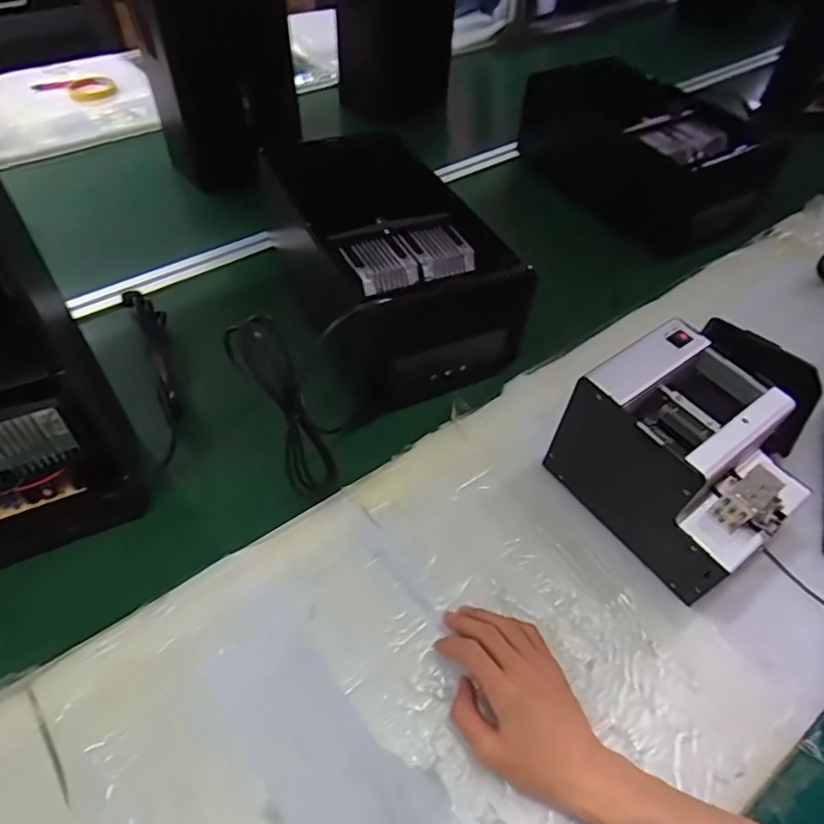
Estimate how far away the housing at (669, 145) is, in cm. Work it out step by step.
Opposite edges: (523, 93), (757, 210)
True span ~ 40.0 cm
Span in the image = sqrt((757 - 523)**2 + (210 - 93)**2) = 262 px
Focal length ~ 580 px
Distance from the camera = focal length * true span / span in the image = 580 * 40.0 / 262 = 88.5 cm
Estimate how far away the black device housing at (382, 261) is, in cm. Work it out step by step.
Opposite edges: (358, 133), (451, 392)
True span ~ 32.8 cm
Span in the image = sqrt((451 - 358)**2 + (392 - 133)**2) = 275 px
Distance from the camera = focal length * true span / span in the image = 580 * 32.8 / 275 = 69.2 cm
